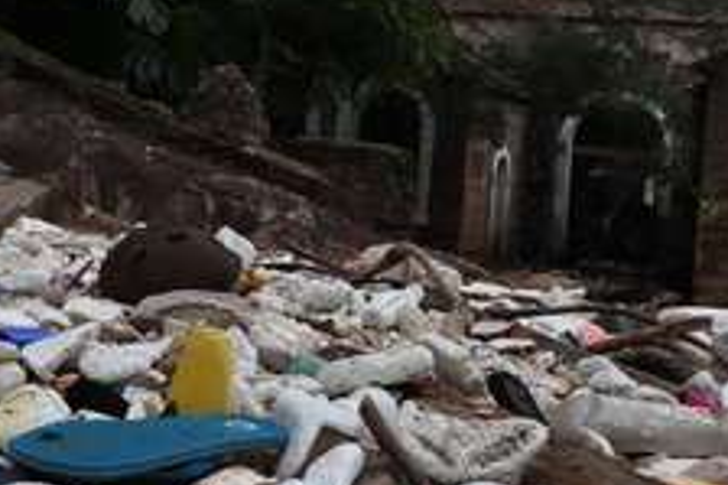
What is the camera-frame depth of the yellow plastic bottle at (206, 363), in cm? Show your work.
Edge pixels: (202, 324), (202, 414)
Actual size parallel to the image plane ≈ 16.1 cm
Apparent size = 414 − 324 = 90 px
Focal length ≈ 1550 px
Depth = focal length × actual size / apparent size = 1550 × 16.1 / 90 = 277.3 cm
